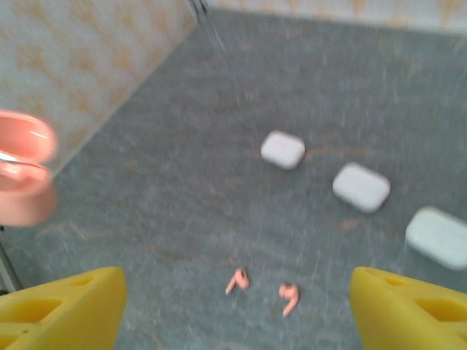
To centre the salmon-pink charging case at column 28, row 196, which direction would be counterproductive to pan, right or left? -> Right
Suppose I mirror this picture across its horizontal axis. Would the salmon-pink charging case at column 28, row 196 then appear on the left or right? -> Left
